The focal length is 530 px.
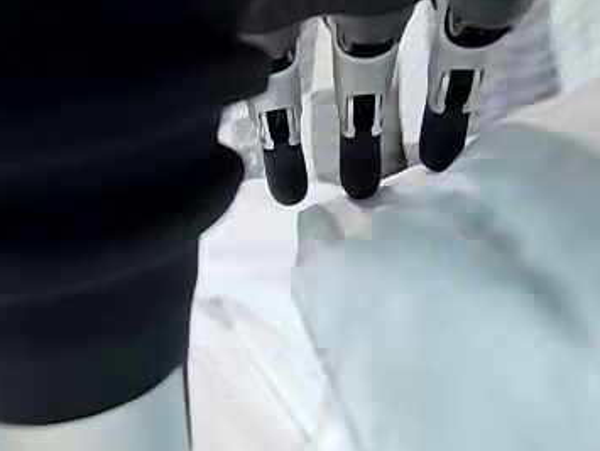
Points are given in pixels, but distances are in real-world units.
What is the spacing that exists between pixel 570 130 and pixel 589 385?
0.086 meters

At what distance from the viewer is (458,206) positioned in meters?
0.170

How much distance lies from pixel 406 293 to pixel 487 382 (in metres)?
0.034

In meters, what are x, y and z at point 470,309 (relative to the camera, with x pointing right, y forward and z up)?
(0.047, 0.145, -0.023)

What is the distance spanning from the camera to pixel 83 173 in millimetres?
54

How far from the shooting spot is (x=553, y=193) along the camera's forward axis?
0.520ft

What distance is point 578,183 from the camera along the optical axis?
0.520 feet

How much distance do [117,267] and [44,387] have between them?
0.022 meters

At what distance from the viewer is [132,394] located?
0.072m

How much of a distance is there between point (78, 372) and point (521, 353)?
109mm

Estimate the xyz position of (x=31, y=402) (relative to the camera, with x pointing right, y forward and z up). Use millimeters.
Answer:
(-35, 67, -23)

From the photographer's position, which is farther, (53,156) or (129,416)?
(129,416)

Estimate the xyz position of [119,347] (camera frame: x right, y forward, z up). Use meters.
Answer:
(-0.023, 0.067, -0.016)

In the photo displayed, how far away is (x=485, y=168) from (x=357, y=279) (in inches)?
2.19

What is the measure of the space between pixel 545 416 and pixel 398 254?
0.061 metres

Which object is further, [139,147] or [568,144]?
[568,144]

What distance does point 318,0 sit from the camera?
0.079 m

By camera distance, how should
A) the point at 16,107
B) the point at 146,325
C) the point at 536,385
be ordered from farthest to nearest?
1. the point at 536,385
2. the point at 146,325
3. the point at 16,107

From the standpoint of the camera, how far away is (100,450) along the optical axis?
0.073 metres

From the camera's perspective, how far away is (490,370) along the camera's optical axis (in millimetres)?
132

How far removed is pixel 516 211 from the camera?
0.520 feet

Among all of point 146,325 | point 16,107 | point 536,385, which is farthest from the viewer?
point 536,385
